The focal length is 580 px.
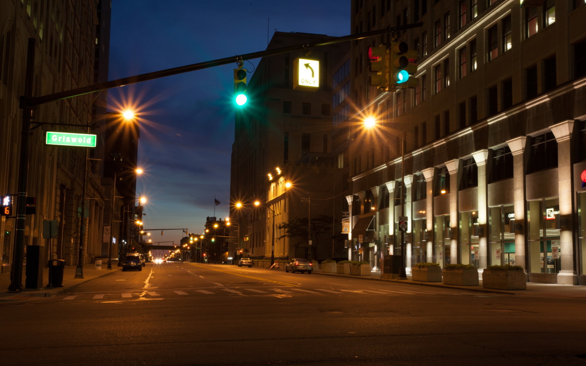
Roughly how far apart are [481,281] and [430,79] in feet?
72.4

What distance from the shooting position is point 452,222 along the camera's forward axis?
1881 inches

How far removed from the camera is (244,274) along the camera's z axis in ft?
156

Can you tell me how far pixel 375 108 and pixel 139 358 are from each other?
6070 cm

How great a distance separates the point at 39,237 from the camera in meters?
48.9

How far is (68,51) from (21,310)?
49.8 meters

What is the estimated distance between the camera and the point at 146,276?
43.6 metres

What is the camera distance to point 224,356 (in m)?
8.67

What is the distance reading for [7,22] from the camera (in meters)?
36.3

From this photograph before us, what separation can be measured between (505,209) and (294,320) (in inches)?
1241

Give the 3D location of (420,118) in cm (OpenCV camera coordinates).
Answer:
(1229, -628, 5556)

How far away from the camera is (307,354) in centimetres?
893

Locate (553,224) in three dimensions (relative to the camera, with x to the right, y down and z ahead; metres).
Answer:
(16.23, 2.59, 35.74)

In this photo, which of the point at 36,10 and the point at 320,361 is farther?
the point at 36,10

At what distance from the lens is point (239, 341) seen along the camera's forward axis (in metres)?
10.2

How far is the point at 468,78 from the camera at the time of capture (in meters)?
46.7

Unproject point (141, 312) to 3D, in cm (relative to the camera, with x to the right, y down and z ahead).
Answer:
(-396, 339, 1503)

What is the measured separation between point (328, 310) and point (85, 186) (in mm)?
25602

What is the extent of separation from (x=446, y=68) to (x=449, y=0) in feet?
19.0

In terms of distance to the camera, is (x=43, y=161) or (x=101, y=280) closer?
(x=101, y=280)

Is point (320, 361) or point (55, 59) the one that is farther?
point (55, 59)

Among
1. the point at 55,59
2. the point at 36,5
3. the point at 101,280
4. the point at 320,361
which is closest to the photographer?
the point at 320,361

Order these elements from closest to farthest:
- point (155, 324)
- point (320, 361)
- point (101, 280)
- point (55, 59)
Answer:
point (320, 361), point (155, 324), point (101, 280), point (55, 59)
